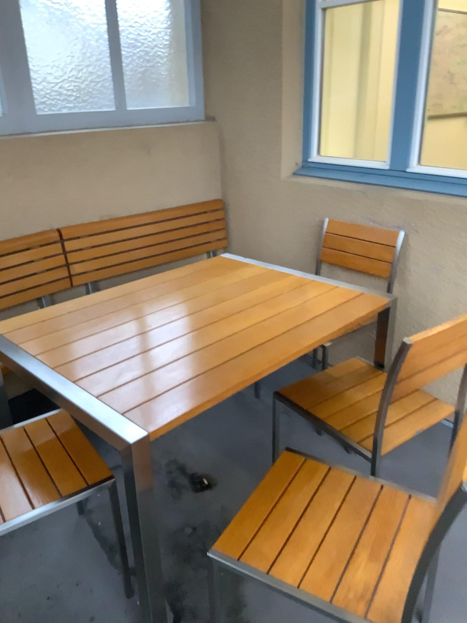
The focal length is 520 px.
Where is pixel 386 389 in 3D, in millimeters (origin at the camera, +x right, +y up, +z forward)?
(473, -260, 1599)

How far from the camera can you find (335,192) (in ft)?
8.63

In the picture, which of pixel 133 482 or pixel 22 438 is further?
pixel 22 438

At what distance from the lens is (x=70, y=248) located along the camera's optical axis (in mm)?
2688

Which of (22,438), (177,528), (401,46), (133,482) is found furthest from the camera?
(401,46)

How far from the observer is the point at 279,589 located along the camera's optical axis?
1.14m

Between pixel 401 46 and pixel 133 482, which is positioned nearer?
pixel 133 482

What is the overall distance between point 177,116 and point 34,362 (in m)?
2.07

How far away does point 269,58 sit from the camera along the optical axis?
275 centimetres

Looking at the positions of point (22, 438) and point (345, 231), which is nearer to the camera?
point (22, 438)

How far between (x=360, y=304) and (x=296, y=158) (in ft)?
4.14

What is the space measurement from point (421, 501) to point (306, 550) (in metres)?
0.36

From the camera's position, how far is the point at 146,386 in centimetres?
137

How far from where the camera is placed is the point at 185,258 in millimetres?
3215

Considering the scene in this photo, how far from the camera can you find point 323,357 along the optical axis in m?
2.35

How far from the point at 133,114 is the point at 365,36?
1.47m

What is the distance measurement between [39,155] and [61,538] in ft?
5.63

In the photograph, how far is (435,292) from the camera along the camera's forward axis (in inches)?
91.4

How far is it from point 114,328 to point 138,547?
0.66 metres

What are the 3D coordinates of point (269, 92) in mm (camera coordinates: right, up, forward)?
(203, 1146, 2818)

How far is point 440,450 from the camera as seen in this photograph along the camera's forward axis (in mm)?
2232

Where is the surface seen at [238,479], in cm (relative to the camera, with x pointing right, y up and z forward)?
(2, -70, 209)

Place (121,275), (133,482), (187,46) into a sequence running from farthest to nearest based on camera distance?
(187,46) → (121,275) → (133,482)
